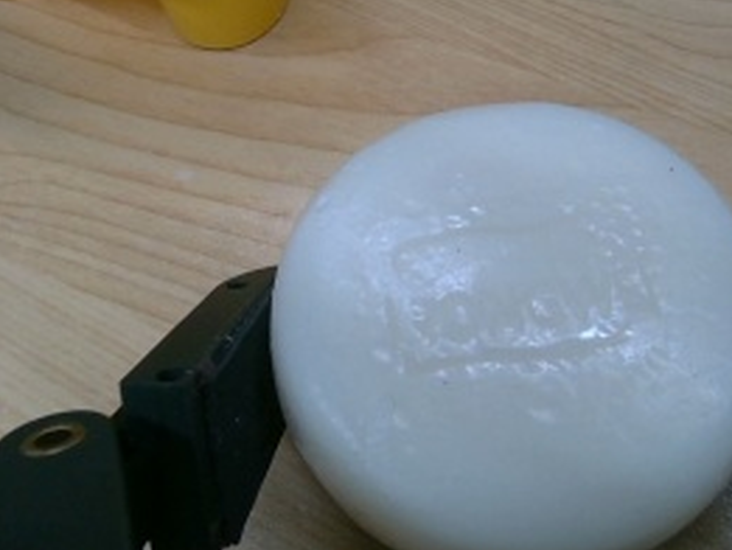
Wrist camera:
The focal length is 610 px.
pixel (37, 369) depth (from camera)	4.7 in.
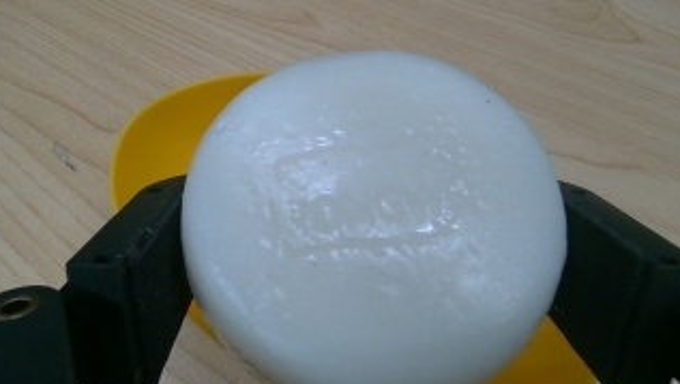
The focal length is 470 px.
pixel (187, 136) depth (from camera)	5.3 in.
